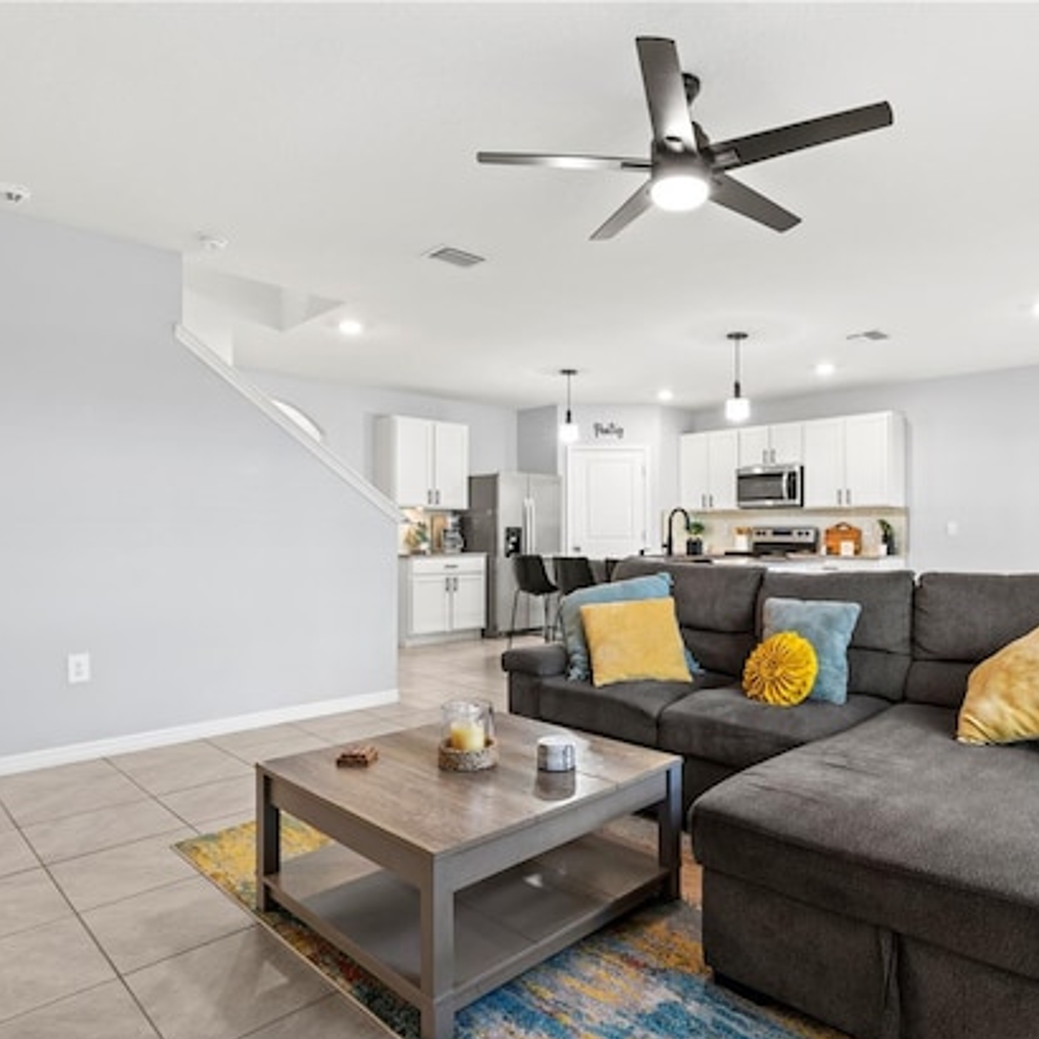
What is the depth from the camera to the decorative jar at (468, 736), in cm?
217.6
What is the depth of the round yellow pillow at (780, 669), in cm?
288.3
